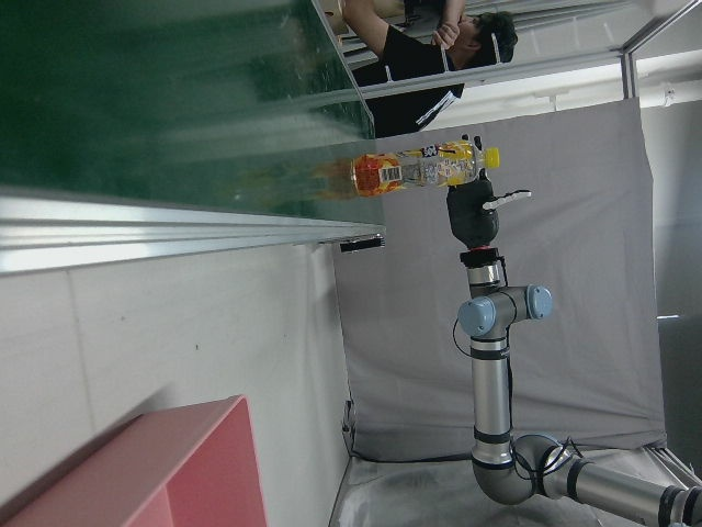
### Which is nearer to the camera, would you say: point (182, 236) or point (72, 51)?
point (72, 51)

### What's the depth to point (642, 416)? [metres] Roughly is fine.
roughly 1.5 m

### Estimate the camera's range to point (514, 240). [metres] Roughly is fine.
roughly 1.5 m

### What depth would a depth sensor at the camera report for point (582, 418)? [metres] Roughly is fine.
roughly 1.5 m

